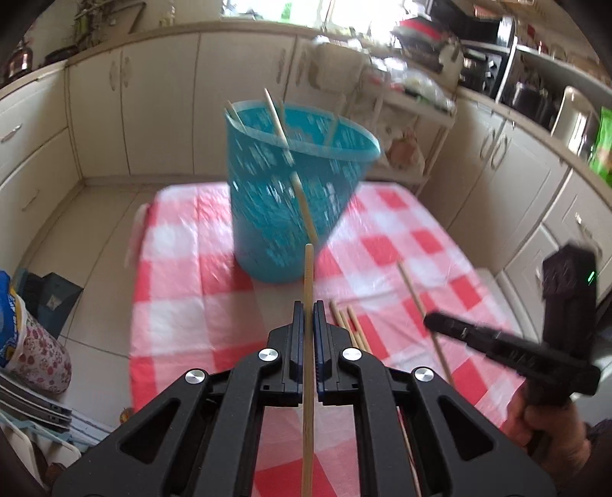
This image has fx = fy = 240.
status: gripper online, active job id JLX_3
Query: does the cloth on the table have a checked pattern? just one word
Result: yes
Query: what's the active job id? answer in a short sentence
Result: the active job id is JLX_3.
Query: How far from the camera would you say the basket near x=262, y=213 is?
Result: About 181 mm
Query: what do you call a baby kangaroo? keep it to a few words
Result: a joey
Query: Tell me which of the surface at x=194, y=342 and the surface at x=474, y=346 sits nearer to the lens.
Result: The surface at x=474, y=346
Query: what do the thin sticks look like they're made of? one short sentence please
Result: they look like they're made of wood.
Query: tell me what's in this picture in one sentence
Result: a black gripper is holding a thin stick in front of a blue bin on a table in a kitchen.
